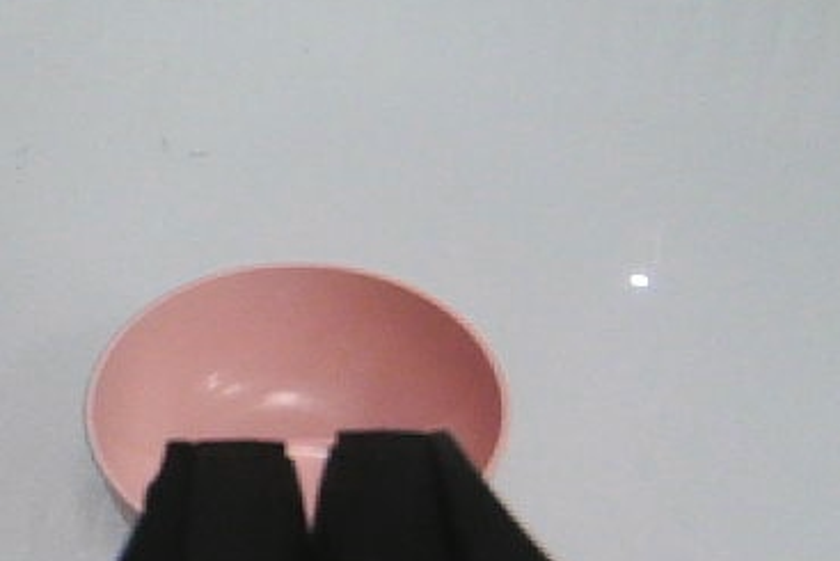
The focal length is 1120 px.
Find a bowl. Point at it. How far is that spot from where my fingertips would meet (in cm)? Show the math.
Where the fingertips would meet: pixel (313, 522), depth: about 11.7 cm
Bowl: pixel (294, 356), depth: about 40.5 cm
Ahead = object depth - fingertip depth = 40.5 - 11.7 = 28.8 cm
Right of the fingertips: about 0.0 cm
Down from the fingertips: about 1.9 cm
Distance = sqrt(ahead^2 + right^2 + down^2) = sqrt(28.8^2 + 0.0^2 + 1.9^2) = 28.9 cm
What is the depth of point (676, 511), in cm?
39.1
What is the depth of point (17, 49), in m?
0.691
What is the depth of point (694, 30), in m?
0.708
